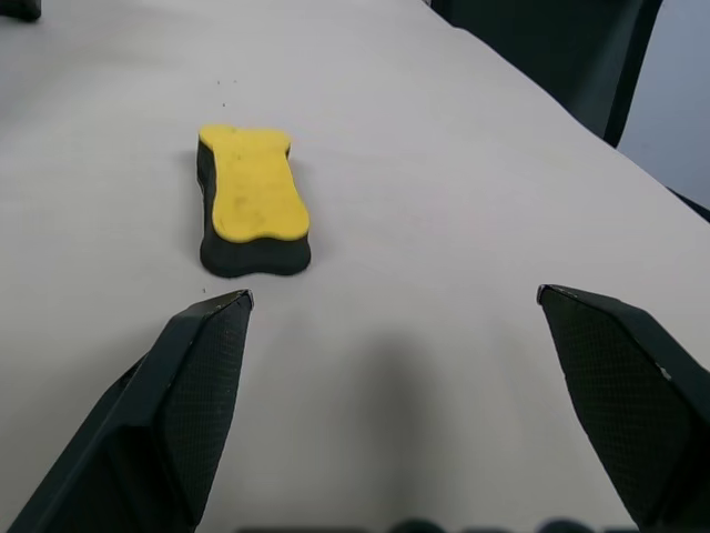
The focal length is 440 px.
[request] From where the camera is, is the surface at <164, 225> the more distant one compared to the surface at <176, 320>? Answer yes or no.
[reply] yes
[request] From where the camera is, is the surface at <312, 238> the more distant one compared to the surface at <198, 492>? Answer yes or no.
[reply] yes
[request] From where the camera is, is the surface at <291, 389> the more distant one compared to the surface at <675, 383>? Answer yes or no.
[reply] yes
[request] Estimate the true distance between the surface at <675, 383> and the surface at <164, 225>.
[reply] My estimate is 14.7 centimetres.
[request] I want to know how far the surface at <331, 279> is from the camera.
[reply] Depth: 15.1 centimetres.
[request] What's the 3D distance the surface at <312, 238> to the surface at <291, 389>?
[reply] 6.6 centimetres or so.
